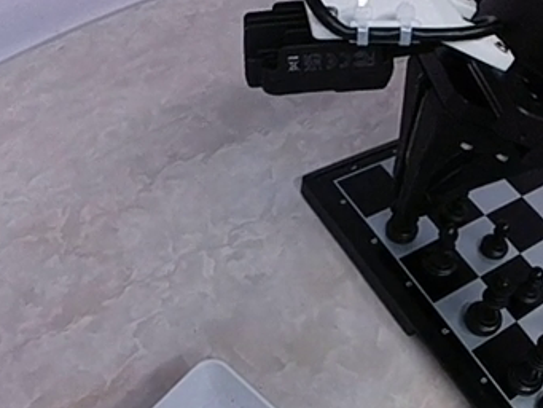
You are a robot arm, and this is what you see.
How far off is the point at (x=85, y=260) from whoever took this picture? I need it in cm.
31.8 centimeters
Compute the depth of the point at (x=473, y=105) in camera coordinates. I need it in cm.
20.2 centimeters
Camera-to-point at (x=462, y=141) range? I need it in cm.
21.7 centimeters
